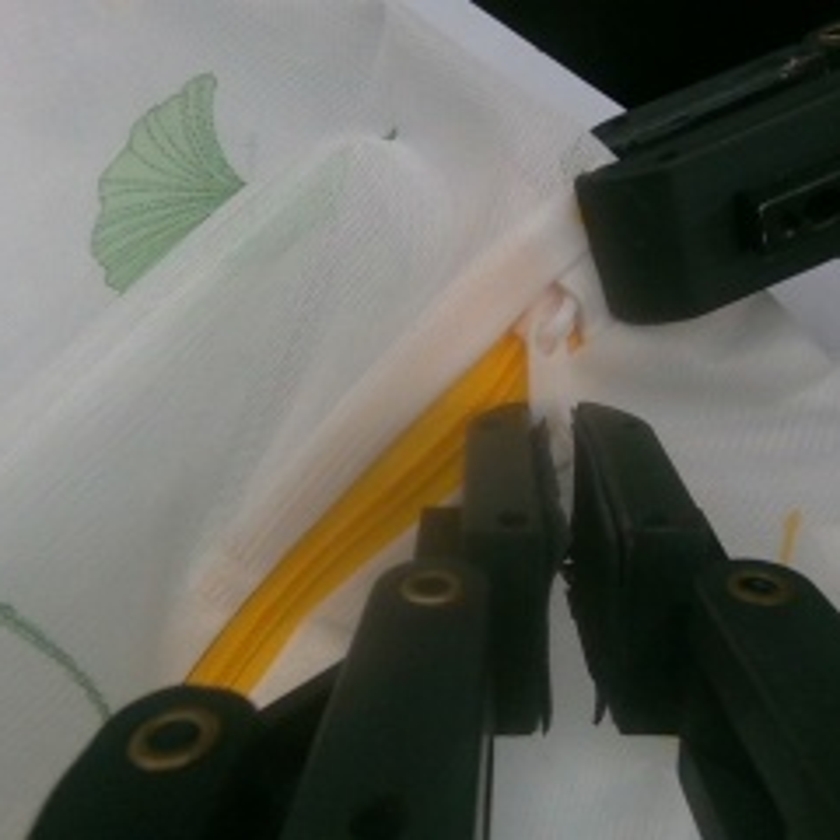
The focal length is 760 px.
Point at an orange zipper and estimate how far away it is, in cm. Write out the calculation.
Location: (351, 540)
Endpoints: (347, 490), (394, 537)
Span in pixels = √((394 − 347)² + (537 − 490)²) = 66 px
Real span ≈ 1.1 cm
Distance from the camera = focal length × real span / span in pixels = 760 × 1.1 / 66 = 12.7 cm
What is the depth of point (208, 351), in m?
0.148
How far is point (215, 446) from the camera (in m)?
0.137
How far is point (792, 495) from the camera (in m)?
0.161
